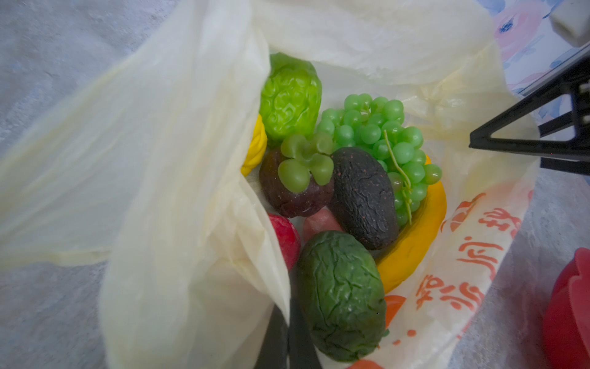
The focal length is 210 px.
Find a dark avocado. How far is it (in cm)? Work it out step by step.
Position in the image: (361, 205)
Edge pixels: (329, 203), (393, 193)
Size in pixels = √((393 - 329)² + (203 - 193)²) = 65 px
True size ≈ 4.7 cm
Depth = focal length · true size / size in pixels = 210 · 4.7 / 65 = 15.2 cm
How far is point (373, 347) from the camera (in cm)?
9.9
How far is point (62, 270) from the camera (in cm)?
11.4
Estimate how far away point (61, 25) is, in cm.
17.6
